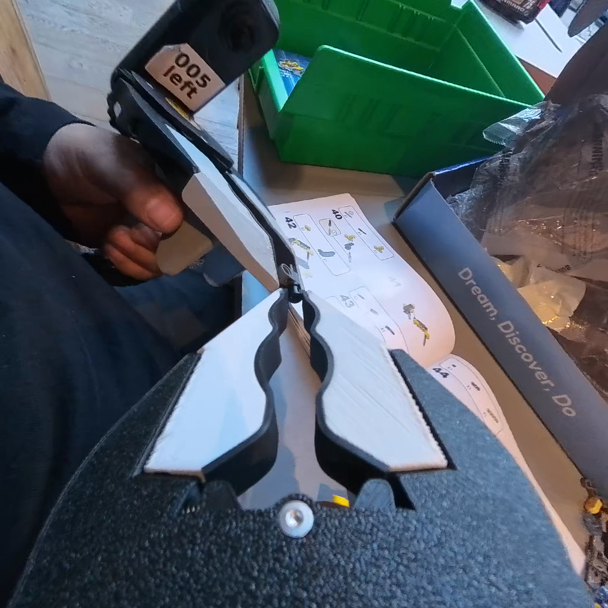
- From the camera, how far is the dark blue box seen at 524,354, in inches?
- ~10.4 inches.
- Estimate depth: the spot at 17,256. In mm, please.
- ~134 millimeters.
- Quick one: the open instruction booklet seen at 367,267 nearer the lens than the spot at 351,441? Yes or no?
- No.
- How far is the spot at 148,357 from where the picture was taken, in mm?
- ~187 millimeters.
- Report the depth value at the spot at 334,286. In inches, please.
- ~9.6 inches.
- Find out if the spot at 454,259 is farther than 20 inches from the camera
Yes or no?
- No.
